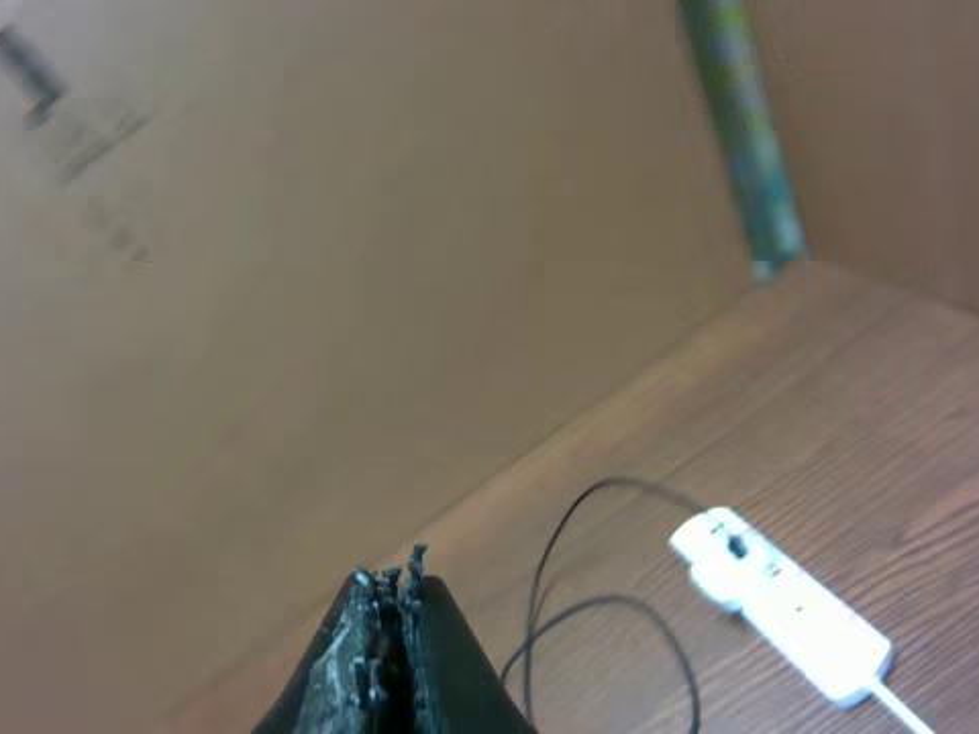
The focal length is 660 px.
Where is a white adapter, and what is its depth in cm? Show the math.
Location: (747, 573)
Opposite edges: (784, 656), (834, 596)
Apparent size = √((834 - 784)² + (656 - 596)²) = 78 px
Actual size ≈ 6.9 cm
Distance = focal length × actual size / apparent size = 660 × 6.9 / 78 = 58.4 cm
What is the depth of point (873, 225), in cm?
76.1
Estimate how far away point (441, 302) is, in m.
0.790
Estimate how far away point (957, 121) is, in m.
0.594
